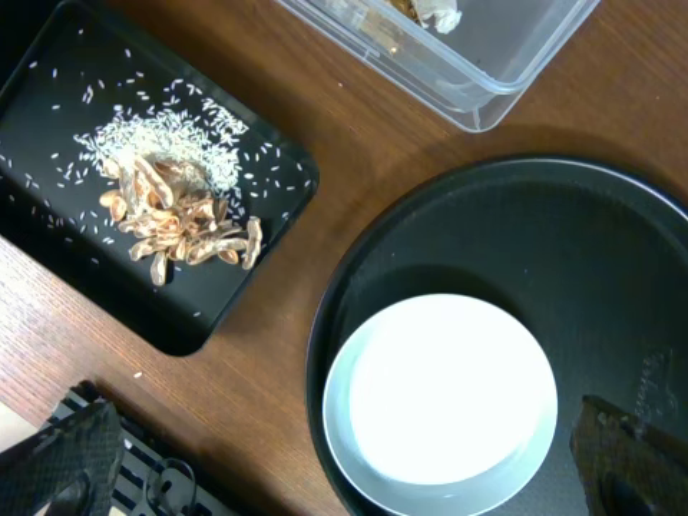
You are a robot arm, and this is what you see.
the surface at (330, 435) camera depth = 37.2 cm.
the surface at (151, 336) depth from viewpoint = 37.1 cm.
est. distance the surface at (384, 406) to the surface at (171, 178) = 25.5 cm.
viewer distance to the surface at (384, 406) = 38.9 cm.
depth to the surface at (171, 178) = 37.4 cm.
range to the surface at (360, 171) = 38.1 cm.
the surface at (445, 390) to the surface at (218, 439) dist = 19.7 cm.
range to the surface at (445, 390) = 38.7 cm.
